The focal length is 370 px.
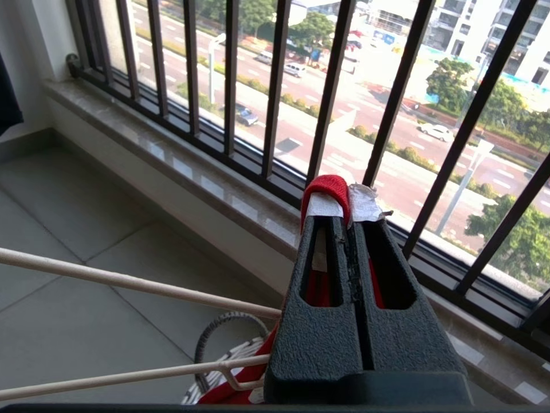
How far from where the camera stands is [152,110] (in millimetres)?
1158

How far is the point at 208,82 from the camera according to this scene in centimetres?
100.5

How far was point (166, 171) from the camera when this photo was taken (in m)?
1.067

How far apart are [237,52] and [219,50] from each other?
6.6cm

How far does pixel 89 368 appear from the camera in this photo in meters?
0.902

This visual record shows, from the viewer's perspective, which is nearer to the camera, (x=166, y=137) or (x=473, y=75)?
(x=473, y=75)

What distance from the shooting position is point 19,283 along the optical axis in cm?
106.2

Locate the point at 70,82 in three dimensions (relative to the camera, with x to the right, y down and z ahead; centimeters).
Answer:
(-68.8, -42.0, 132.2)

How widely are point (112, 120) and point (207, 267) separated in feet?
1.774

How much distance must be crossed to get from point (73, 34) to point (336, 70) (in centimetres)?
99.0

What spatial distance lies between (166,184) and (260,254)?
1.278 feet

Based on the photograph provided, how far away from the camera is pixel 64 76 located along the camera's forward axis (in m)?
1.326

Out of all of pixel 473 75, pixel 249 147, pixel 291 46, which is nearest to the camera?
pixel 473 75

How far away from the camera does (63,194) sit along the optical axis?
1324 mm

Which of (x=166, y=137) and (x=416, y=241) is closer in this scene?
(x=416, y=241)

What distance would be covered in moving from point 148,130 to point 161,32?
0.936 ft

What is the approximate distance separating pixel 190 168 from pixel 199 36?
1.102 ft

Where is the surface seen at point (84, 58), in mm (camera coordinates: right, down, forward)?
(-634, -494, 1302)

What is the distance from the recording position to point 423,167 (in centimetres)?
70.6

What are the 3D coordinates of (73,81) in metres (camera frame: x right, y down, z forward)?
(-0.685, -0.427, 1.330)

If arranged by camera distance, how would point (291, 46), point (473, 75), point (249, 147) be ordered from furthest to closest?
point (249, 147) → point (291, 46) → point (473, 75)

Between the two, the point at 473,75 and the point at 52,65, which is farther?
the point at 52,65

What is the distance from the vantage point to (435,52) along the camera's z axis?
1.927ft
